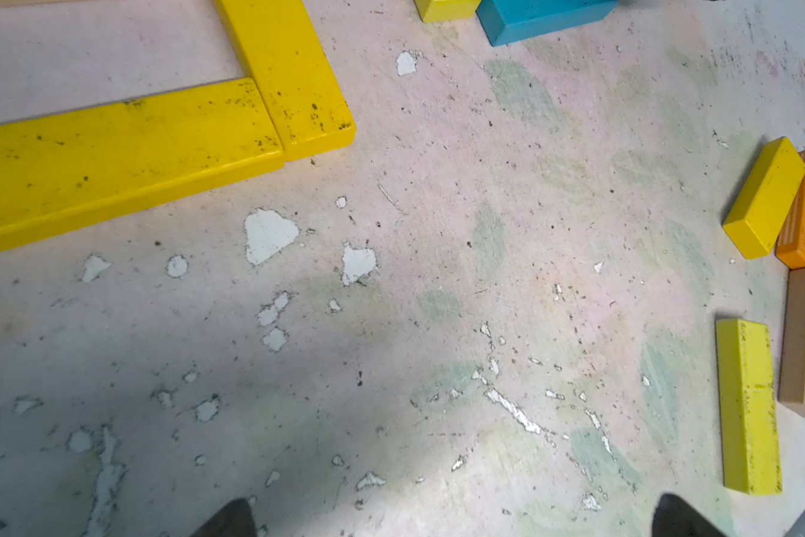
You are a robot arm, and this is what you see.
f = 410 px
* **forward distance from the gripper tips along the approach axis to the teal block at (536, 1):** 18.1 cm
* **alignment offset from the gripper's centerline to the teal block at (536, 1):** 4.3 cm right, 11.0 cm up
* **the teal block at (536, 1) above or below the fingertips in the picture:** above
